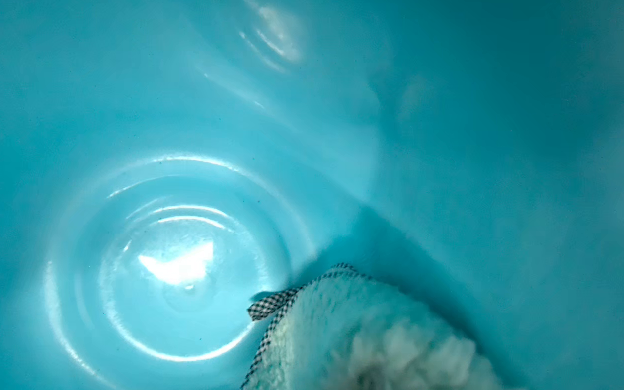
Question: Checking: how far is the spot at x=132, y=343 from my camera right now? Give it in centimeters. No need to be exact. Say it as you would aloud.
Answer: Fourteen centimetres.

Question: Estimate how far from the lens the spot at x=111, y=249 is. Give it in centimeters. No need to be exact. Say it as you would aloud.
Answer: Fourteen centimetres.

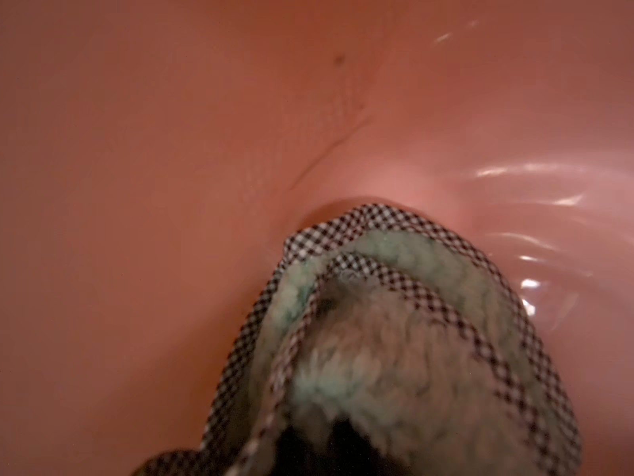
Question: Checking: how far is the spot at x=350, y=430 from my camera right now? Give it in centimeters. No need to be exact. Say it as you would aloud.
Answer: Six centimetres.

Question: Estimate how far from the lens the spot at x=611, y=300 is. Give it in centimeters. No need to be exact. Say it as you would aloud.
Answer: Eight centimetres.

